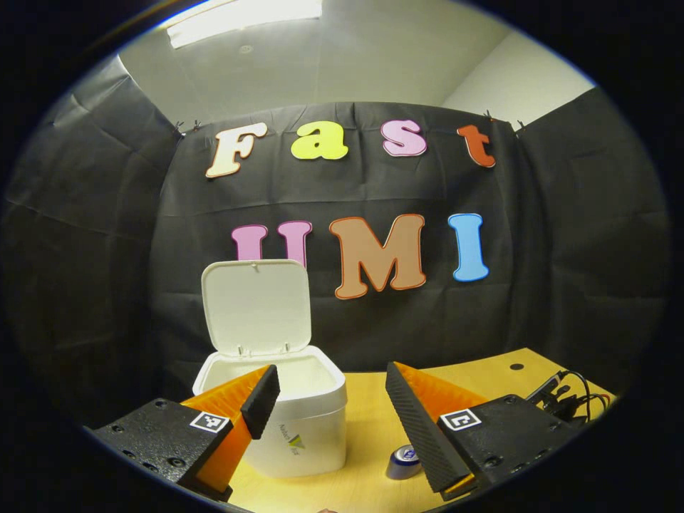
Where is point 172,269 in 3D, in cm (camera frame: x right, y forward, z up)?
(-68.5, 72.5, -5.9)

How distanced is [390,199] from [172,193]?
36.29 inches

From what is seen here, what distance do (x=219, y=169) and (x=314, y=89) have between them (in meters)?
1.402

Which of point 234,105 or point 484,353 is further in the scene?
point 234,105

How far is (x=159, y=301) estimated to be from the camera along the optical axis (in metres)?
0.696

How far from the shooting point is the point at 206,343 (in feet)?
2.391

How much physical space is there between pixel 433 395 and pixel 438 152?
91.0 cm

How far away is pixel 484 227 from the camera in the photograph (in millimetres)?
708

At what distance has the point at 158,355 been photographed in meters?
0.646

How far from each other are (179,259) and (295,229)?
0.509m

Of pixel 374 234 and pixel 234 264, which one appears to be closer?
pixel 234 264

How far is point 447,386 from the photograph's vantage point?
9.7 cm

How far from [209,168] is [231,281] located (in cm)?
74.8

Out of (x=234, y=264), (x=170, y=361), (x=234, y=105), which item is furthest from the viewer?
(x=234, y=105)

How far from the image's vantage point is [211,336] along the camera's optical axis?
1.106 ft

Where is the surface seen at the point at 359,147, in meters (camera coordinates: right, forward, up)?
(0.072, 0.783, 0.484)

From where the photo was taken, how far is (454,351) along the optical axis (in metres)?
0.710

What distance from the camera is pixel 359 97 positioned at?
1.476 metres

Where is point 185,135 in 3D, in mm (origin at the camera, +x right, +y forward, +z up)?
(-798, 788, 717)

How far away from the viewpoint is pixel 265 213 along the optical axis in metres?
0.764

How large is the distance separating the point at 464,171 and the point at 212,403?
3.162ft

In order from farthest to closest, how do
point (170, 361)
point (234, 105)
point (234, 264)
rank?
point (234, 105), point (170, 361), point (234, 264)

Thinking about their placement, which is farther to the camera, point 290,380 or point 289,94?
point 289,94
